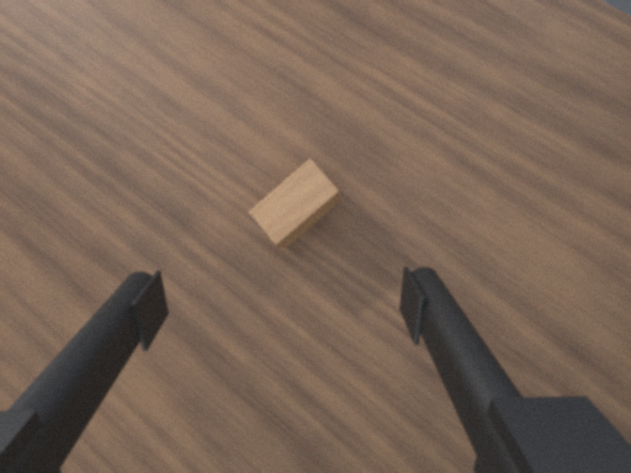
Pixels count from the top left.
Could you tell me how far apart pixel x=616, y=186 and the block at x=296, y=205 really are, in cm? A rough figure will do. 23
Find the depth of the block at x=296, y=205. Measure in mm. 252
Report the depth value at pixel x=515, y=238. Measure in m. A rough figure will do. 0.26
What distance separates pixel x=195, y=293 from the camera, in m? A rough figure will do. 0.29
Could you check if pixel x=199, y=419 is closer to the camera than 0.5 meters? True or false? true
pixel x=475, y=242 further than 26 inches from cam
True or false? false
